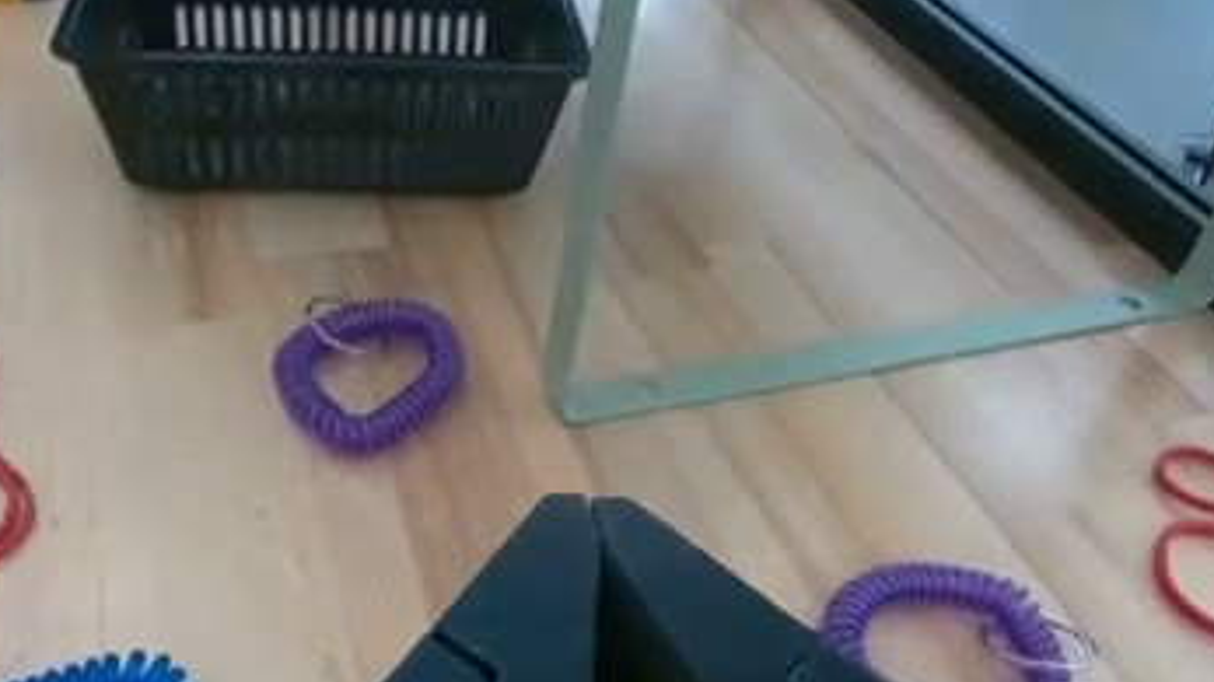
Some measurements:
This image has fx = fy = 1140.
1. I'd like to know the width of the purple coil near x=379, y=320. Measure in metres.
Roughly 0.051 m.
